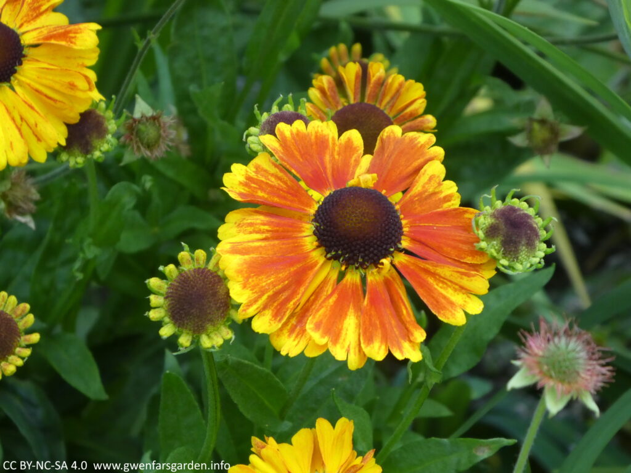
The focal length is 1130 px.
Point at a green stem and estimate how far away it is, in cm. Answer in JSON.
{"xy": [419, 399], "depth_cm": 27.1}
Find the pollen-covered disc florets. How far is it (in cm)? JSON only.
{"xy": [192, 300], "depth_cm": 25.3}
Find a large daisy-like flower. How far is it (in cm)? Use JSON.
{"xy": [349, 242], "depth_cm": 26.6}
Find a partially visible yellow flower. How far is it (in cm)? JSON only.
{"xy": [370, 101], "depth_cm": 32.2}
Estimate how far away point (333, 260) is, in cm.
27.1
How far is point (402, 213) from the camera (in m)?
0.276
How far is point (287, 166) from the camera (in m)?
0.272
